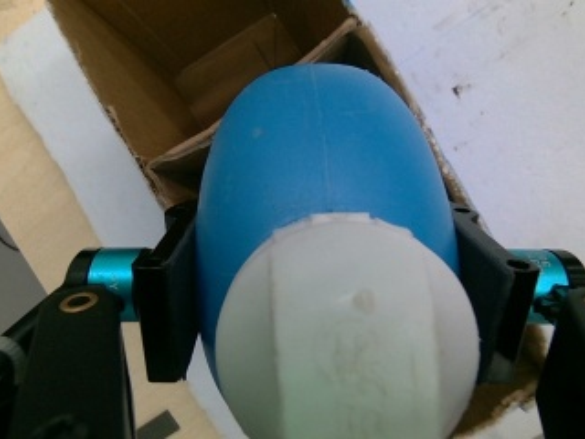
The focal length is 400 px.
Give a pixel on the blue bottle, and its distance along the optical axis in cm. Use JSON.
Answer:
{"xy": [324, 165], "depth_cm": 7.7}

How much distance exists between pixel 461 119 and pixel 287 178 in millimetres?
265

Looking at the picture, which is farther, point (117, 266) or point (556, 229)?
point (556, 229)

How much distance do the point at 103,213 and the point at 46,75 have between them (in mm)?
125

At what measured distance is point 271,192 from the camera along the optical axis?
7.6 centimetres

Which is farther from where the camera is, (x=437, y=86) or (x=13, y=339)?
(x=437, y=86)

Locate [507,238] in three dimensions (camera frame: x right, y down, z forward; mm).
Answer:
(161, 14, 300)

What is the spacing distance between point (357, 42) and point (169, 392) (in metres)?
0.314

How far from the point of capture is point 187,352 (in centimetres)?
8.7

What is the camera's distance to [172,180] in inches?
6.30

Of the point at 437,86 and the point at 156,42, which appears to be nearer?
the point at 156,42

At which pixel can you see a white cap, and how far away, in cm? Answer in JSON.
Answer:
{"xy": [346, 333], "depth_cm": 5.4}

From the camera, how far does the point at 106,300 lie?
0.070 metres

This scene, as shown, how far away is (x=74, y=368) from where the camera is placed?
55 mm

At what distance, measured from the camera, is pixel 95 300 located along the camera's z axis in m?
0.069

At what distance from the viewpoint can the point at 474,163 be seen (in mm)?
300

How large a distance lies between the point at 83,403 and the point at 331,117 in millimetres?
67

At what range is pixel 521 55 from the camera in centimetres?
29.5

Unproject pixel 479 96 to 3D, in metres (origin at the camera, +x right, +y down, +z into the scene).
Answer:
(0.139, -0.092, 0.298)
